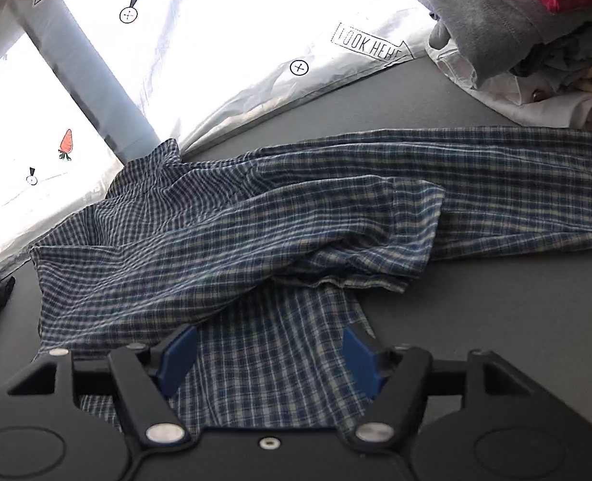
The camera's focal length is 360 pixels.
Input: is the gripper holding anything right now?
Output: No, the gripper doesn't appear to be holding anything.
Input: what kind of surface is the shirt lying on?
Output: It's lying on a plain dark grey surface.
Input: How far off is the long sleeve at pixel (x=528, y=176) from whoever took this picture? (Unit: millimetres)
Output: 230 mm
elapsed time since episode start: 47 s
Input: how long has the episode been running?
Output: 47 seconds
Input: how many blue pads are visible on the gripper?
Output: There are two blue pads.
